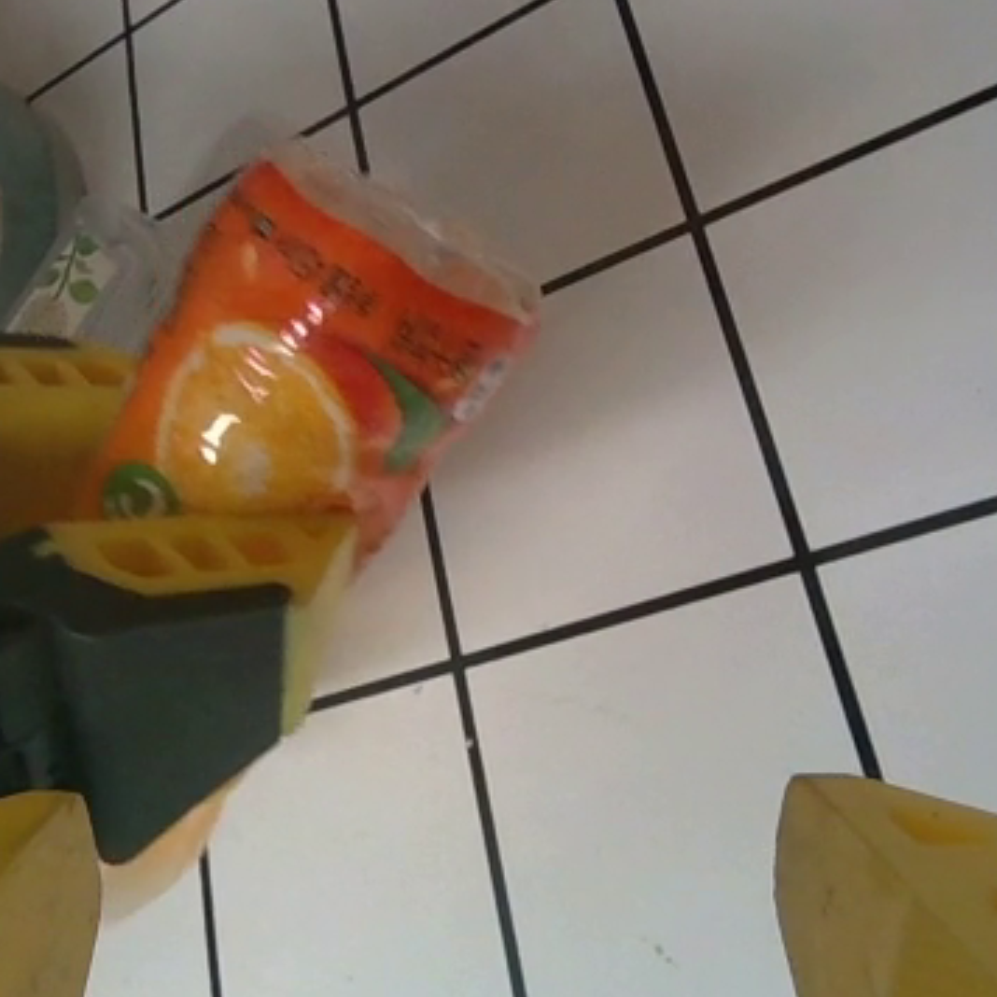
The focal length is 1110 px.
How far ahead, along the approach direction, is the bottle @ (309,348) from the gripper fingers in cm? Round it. 10
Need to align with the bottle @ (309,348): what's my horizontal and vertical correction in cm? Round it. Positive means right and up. (-2, 0)
